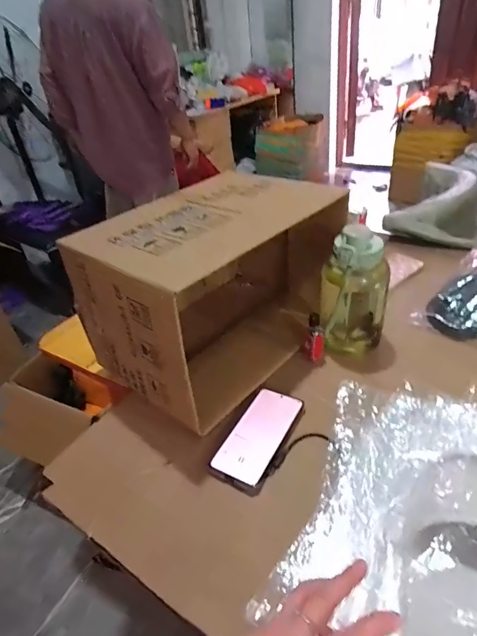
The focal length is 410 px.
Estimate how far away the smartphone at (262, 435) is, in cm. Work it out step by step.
Opposite edges: (291, 396), (236, 488)
Actual size parallel to the image plane ≈ 15.4 cm
Size in the image = √((291 − 236)² + (488 − 396)²) = 107 px
Distance = focal length × actual size ÷ size in the image = 410 × 15.4 ÷ 107 = 59.0 cm
